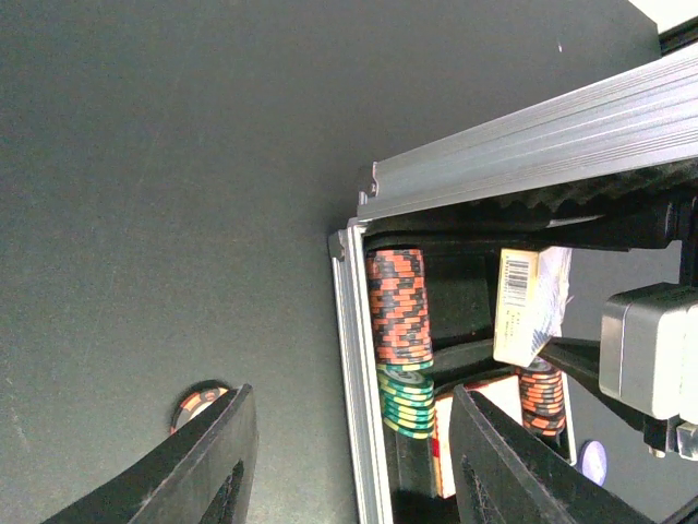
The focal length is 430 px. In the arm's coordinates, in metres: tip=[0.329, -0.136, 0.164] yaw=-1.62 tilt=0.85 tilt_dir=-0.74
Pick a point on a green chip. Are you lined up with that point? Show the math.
Green chip: pixel (412, 382)
Where the gripper would land if lowered vertically: (179, 368)
Gap right in the picture ≈ 0.128 m
Gap up in the picture ≈ -0.010 m
Picture right, in the arm's axes = (cos(yaw), sin(yaw)) = (cos(-1.62), sin(-1.62)) = (-0.049, -0.999)
Picture up, in the arm's axes = (-sin(yaw), cos(yaw)) = (0.999, -0.049)
Move = gap right × picture right + gap up × picture up = 0.128 × (-0.049, -0.999) + (-0.010) × (0.999, -0.049) = (-0.016, -0.127) m
Goal = tip + move = (0.329, -0.136) + (-0.016, -0.127) = (0.313, -0.263) m
Length of the move = √((-0.016)² + (-0.127)²) = 0.128 m
Lined up (within 0.02 m)? 0.128 ≥ 0.02, so no
